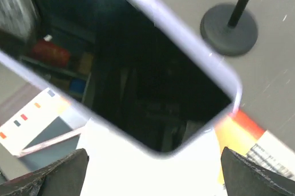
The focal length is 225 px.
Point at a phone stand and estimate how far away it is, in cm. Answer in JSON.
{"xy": [229, 29], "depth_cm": 41.6}
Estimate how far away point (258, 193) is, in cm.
9.6
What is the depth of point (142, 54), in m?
0.118
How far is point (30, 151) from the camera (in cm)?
34.9
